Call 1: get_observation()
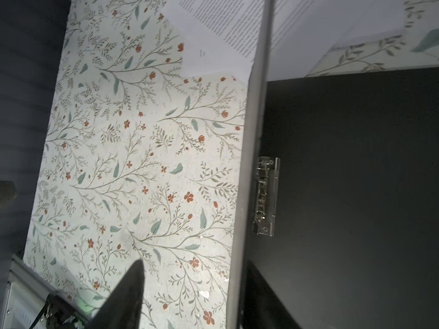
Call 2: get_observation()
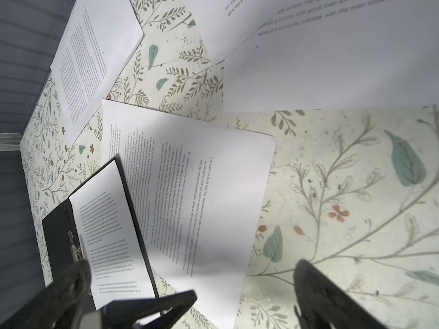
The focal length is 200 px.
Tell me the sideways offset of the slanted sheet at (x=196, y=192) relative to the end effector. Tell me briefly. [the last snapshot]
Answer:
Around 0.5 cm to the right.
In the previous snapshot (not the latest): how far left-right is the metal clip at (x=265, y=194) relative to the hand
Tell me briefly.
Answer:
Approximately 10.2 cm to the right.
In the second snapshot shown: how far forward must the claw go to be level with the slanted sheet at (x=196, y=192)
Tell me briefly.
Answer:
About 13.3 cm.
